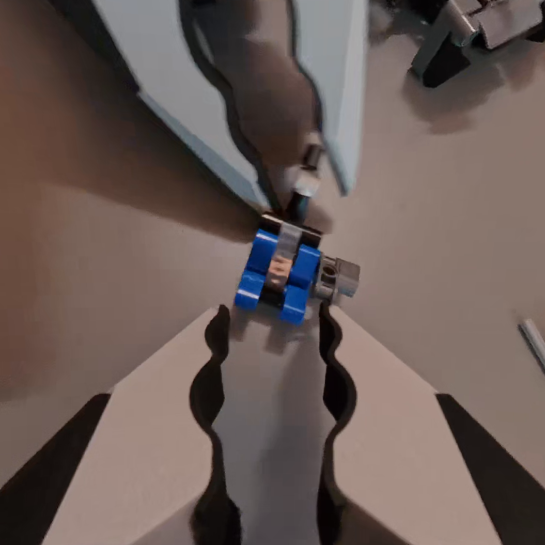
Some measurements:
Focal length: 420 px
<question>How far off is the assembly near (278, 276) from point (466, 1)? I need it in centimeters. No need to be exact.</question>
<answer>Around 14cm, point to point.</answer>
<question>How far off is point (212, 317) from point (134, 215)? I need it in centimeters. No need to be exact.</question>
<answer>Around 7cm, point to point.</answer>
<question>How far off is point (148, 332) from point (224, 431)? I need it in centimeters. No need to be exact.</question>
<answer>Around 5cm, point to point.</answer>
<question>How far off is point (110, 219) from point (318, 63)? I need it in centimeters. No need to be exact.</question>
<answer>Around 9cm, point to point.</answer>
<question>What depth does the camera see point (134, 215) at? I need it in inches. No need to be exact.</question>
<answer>The depth is 7in.</answer>
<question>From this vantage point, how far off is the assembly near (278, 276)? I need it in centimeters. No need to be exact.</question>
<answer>Maybe 15cm.</answer>
